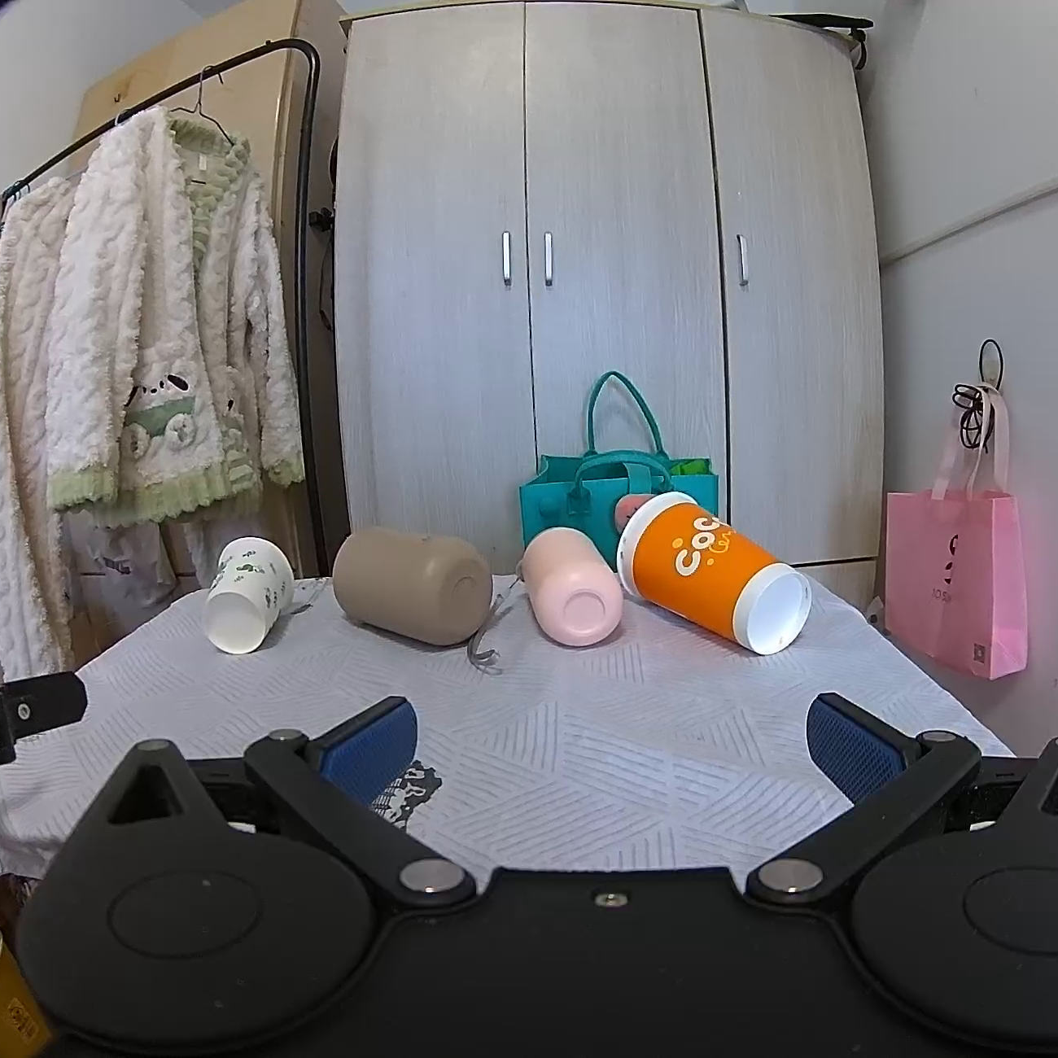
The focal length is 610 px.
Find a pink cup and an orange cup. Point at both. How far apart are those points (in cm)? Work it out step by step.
Pink cup: at (573, 596), depth ≈ 38.3 cm
Orange cup: at (711, 574), depth ≈ 38.8 cm
Difference in the image plane ≈ 9.0 cm
Depth difference = 38.8 - 38.3 = 0.5 cm
Distance = sqrt(difference in the image plane^2 + depth difference^2) = sqrt(9.0^2 + 0.5^2) = 9.0 cm
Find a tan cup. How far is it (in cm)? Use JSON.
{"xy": [413, 587], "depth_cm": 37.5}
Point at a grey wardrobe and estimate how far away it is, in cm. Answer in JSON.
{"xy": [612, 286], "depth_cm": 98.2}
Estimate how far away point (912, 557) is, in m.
0.931
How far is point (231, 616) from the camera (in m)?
0.371
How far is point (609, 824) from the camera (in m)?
0.226
